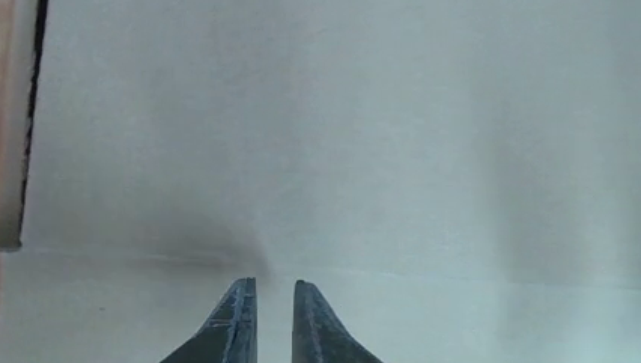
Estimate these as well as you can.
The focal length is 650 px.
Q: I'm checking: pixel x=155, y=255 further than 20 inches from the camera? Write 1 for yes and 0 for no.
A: 0
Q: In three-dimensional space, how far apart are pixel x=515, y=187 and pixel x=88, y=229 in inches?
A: About 5.0 inches, straight-line.
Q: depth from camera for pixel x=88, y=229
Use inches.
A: About 5.7 inches.
